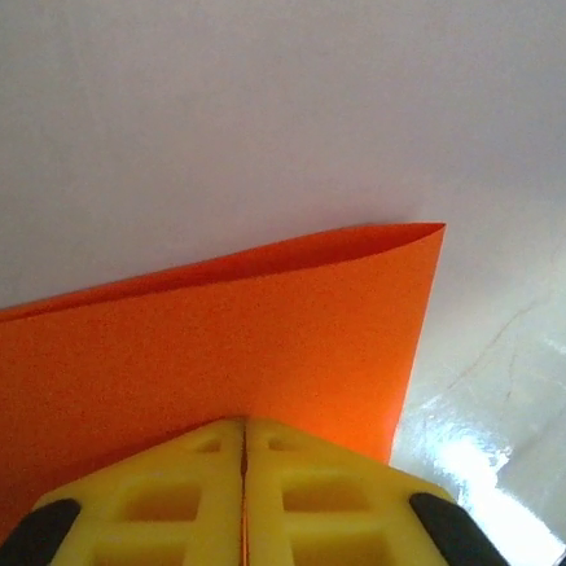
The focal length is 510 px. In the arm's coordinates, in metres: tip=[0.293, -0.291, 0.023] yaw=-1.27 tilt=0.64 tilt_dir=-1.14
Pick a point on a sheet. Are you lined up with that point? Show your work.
Sheet: at (171, 346)
Where the gripper would land, going straight down: (227, 428)
Offset right in the image ≈ -0.013 m
Offset up in the image ≈ 0.024 m
Image right, in the arm's axes = (cos(yaw), sin(yaw)) = (cos(-1.27), sin(-1.27)) = (0.296, -0.955)
Image up, in the arm's axes = (-sin(yaw), cos(yaw)) = (0.955, 0.296)
Move = offset right × image right + offset up × image up = -0.013 × (0.296, -0.955) + 0.024 × (0.955, 0.296) = (0.019, 0.020) m
Target = tip + move = (0.293, -0.291) + (0.019, 0.020) = (0.312, -0.271) m
Distance to move = √(0.019² + 0.020²) = 0.028 m
Lined up (within 0.02 m)? 0.028 ≥ 0.02, so no
